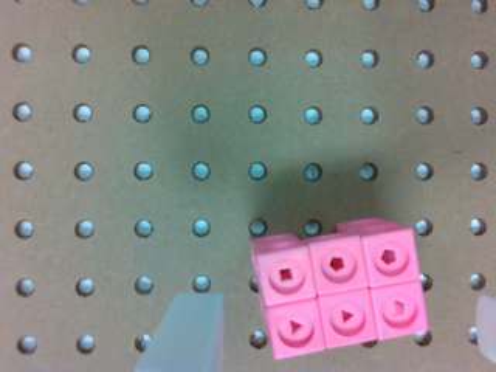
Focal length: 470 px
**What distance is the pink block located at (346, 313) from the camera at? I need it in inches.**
Around 7in.

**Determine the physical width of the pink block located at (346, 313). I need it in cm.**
2cm wide.

